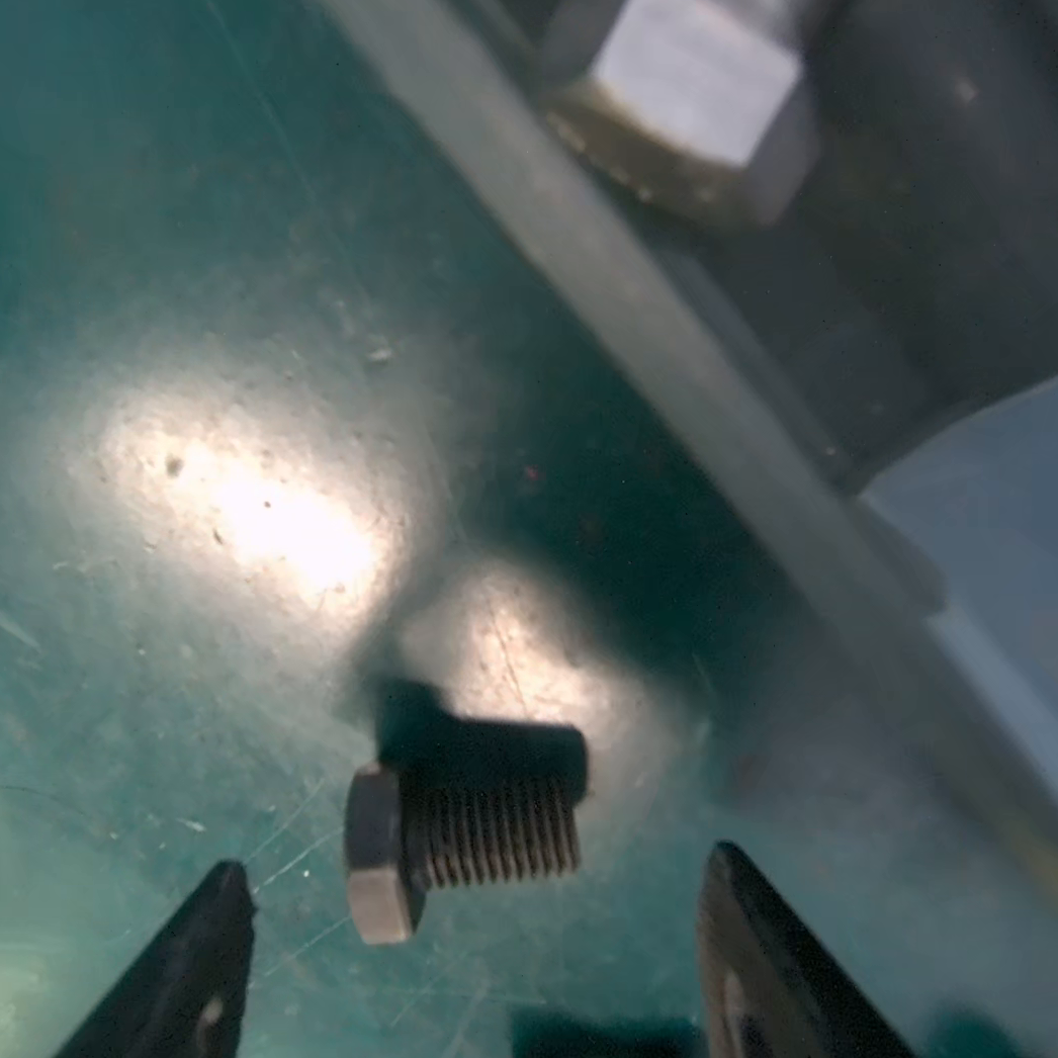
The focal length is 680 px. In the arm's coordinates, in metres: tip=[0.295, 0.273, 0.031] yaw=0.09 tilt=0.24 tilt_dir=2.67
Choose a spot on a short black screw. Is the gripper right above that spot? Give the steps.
Short black screw: pixel (459, 840)
Going straight down, the gripper lands at: (458, 881)
Gap right in the picture ~ -0.001 m
Gap up in the picture ~ 0.005 m
Picture right, in the arm's axes = (cos(yaw), sin(yaw)) = (cos(0.09), sin(0.09)) = (0.996, 0.090)
Picture up, in the arm's axes = (-sin(yaw), cos(yaw)) = (-0.090, 0.996)
Move = gap right * picture right + gap up * picture up = -0.001 * (0.996, 0.090) + 0.005 * (-0.090, 0.996) = (-0.001, 0.005) m
Target = tip + move = (0.295, 0.273) + (-0.001, 0.005) = (0.294, 0.278) m
Distance to move = sqrt((-0.001)**2 + 0.005**2) = 0.005 m
Lined up (within 0.02 m)? 0.005 < 0.02, so yes
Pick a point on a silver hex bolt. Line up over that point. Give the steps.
Silver hex bolt: pixel (687, 105)
Going straight down, the gripper lands at: (458, 881)
Gap right in the picture ~ 0.019 m
Gap up in the picture ~ 0.091 m
Picture right, in the arm's axes = (cos(yaw), sin(yaw)) = (cos(0.09), sin(0.09)) = (0.996, 0.090)
Picture up, in the arm's axes = (-sin(yaw), cos(yaw)) = (-0.090, 0.996)
Move = gap right * picture right + gap up * picture up = 0.019 * (0.996, 0.090) + 0.091 * (-0.090, 0.996) = (0.011, 0.092) m
Target = tip + move = (0.295, 0.273) + (0.011, 0.092) = (0.306, 0.365) m
Distance to move = sqrt(0.011**2 + 0.092**2) = 0.093 m
Lined up before moving (within 0.02 m)? 0.093 >= 0.02, so no
